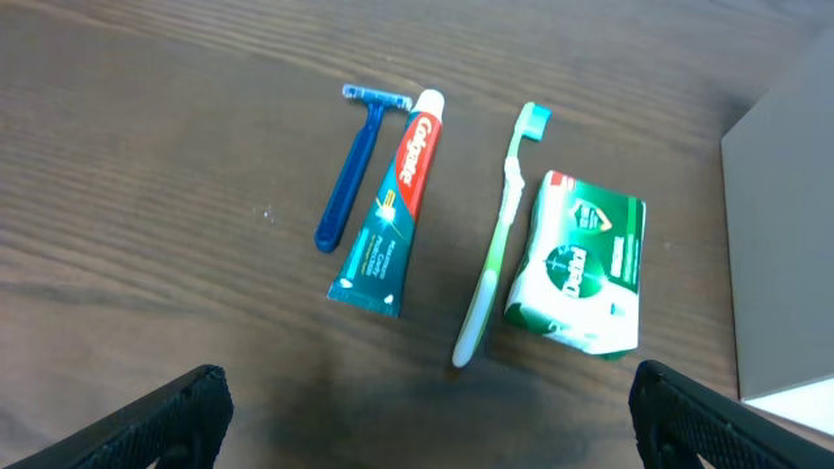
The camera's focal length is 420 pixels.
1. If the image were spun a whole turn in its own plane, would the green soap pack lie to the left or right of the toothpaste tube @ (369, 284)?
Right.
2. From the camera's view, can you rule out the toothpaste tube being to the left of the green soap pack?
No.
